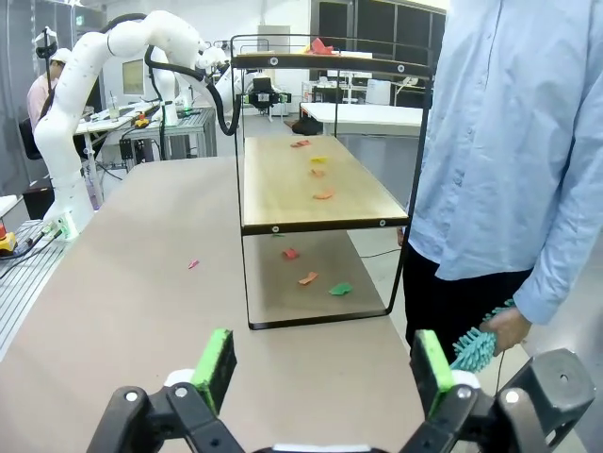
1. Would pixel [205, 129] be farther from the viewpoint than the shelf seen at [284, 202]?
Yes
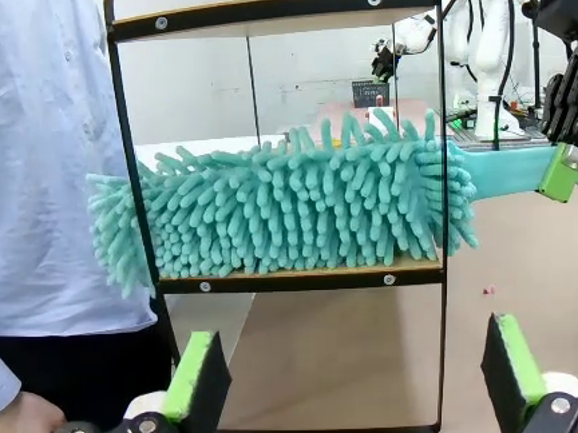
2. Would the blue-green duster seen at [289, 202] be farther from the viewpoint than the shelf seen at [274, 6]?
Yes
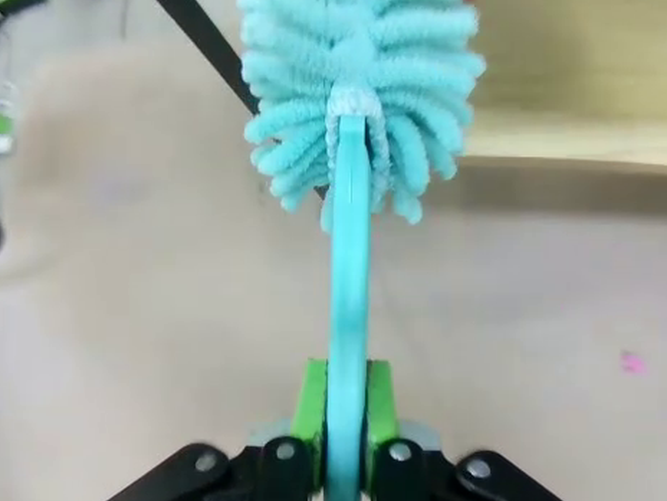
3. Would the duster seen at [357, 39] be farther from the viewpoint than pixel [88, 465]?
No
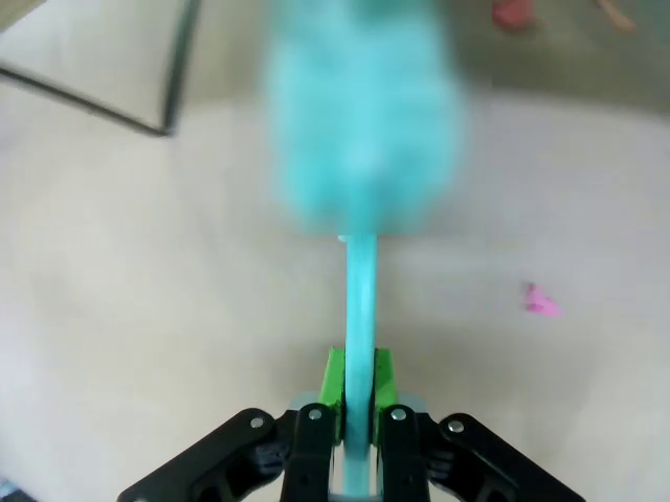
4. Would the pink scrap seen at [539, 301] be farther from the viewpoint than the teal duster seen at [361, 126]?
Yes
